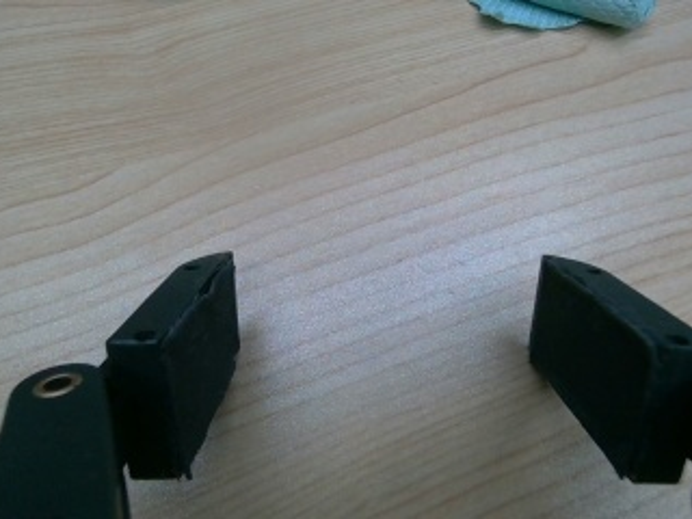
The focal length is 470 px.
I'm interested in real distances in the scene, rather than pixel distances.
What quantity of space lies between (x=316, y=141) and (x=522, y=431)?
0.092 meters

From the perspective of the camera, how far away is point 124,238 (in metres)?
0.119

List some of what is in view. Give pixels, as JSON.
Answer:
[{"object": "cloth", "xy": [561, 9]}]

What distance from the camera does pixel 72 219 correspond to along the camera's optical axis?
0.399 ft

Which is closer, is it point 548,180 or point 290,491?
point 290,491

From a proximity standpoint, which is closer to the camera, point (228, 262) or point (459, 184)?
point (228, 262)

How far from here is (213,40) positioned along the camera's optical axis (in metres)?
0.160

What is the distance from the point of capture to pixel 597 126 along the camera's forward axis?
0.141 meters

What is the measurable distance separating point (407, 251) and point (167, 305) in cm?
6.4

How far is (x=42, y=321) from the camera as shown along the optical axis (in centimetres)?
10.7

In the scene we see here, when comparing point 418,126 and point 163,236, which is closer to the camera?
point 163,236

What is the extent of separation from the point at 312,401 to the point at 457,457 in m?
0.031

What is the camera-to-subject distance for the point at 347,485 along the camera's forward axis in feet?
0.300

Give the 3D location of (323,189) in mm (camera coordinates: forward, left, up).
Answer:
(128, 6, 19)

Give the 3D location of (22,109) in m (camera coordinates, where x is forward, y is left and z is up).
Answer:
(0.142, 0.099, 0.046)

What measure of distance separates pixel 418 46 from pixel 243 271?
100mm

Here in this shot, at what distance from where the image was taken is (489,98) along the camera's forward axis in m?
0.147

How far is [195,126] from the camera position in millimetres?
139
